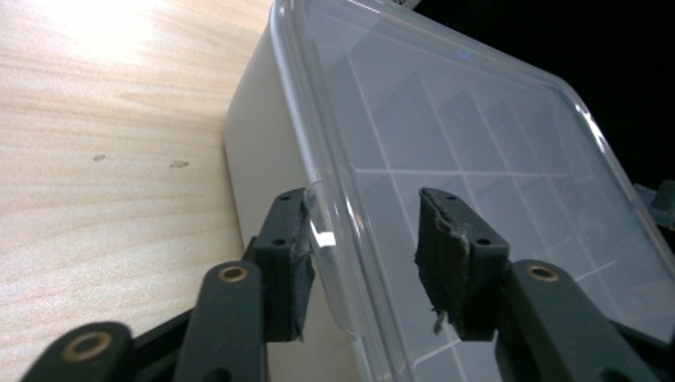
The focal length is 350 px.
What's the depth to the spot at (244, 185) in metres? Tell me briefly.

0.159m from the camera.

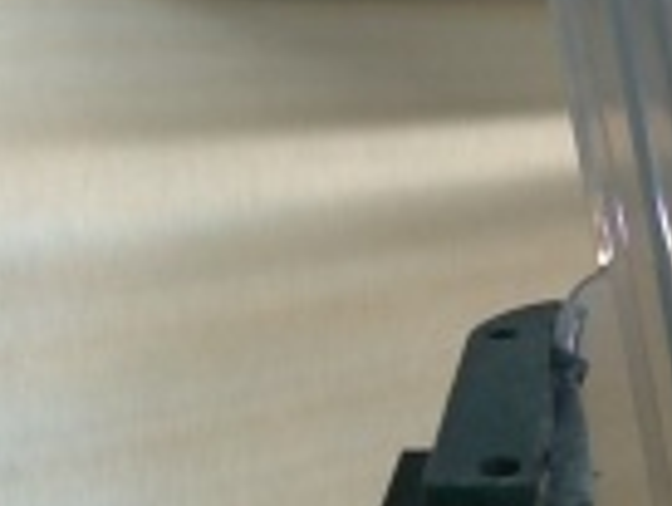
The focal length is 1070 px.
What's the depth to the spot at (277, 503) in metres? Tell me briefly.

0.153m from the camera.

